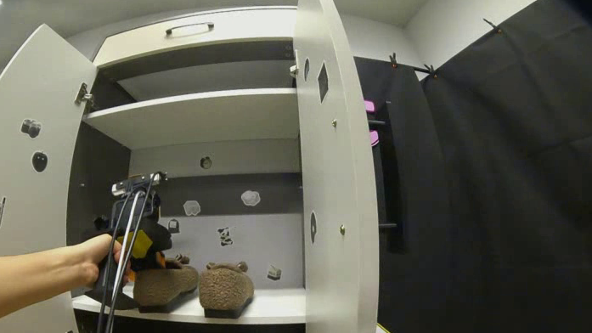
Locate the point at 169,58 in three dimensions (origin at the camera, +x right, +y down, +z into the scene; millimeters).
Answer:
(-278, -307, 546)

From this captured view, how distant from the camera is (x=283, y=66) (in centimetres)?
64.8

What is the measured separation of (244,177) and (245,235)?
0.18 m

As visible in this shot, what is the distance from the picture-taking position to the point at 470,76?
88.1cm

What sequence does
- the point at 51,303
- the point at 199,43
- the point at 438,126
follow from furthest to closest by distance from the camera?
the point at 438,126 > the point at 199,43 > the point at 51,303

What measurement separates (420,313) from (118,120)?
3.623 feet

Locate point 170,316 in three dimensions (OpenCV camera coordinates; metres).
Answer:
(-0.209, 0.273, 0.349)

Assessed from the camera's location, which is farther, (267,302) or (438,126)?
(438,126)

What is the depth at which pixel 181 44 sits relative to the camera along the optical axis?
515 millimetres

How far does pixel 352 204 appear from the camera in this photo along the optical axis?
198 millimetres

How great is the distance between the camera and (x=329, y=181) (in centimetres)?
26.2

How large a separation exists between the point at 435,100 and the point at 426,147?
0.31 metres

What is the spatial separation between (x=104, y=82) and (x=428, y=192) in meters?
1.09

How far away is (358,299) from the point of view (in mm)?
163

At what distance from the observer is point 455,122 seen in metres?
0.97

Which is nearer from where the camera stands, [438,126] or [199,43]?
[199,43]

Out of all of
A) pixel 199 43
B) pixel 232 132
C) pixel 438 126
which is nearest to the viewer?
pixel 199 43

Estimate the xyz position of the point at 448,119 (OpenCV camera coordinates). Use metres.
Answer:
(0.637, -0.261, 1.010)

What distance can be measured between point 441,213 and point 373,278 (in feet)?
2.84

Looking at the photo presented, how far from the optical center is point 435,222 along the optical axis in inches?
34.36

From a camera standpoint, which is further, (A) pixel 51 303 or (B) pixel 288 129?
(B) pixel 288 129

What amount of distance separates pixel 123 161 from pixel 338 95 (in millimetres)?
676

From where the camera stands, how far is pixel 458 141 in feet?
3.09
